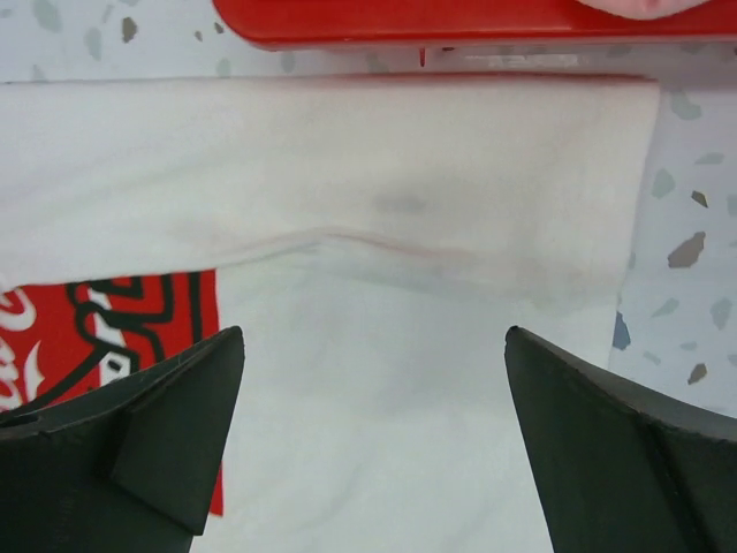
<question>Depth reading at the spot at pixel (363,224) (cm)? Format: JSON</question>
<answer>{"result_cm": 24.5}</answer>
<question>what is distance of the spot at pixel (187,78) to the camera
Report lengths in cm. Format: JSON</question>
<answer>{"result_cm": 23.8}</answer>
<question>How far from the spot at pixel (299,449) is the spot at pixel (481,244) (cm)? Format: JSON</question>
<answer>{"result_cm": 16.4}</answer>
